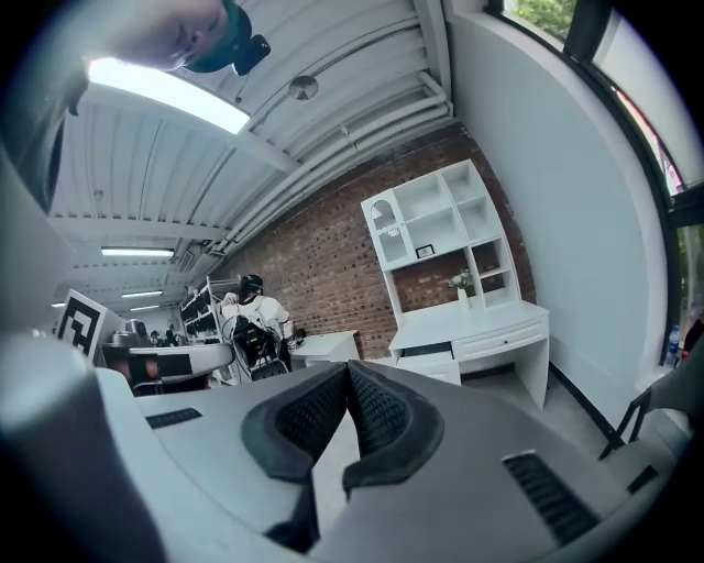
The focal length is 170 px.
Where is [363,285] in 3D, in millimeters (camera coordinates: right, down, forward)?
(133, 77, 1737)

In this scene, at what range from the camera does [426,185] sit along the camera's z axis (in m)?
1.245

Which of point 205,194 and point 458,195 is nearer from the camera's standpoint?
point 458,195

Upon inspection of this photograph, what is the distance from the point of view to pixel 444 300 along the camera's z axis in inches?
54.84

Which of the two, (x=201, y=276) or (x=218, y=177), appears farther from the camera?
(x=201, y=276)

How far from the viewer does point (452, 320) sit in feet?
3.580

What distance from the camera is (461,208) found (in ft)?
3.718

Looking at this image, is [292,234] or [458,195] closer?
[458,195]

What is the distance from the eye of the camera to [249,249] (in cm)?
258.9

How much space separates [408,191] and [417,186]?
9.0cm

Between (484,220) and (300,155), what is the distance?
2.032 metres

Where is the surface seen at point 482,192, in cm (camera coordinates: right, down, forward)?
(99.7, -64.6, 98.2)

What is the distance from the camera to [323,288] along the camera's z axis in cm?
194.8

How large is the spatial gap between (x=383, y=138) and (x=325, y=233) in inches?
46.72

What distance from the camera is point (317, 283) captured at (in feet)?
6.519

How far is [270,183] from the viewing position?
1933mm

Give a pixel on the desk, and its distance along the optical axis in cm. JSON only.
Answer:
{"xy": [472, 327], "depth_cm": 86.7}

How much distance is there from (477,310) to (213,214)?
11.417 feet
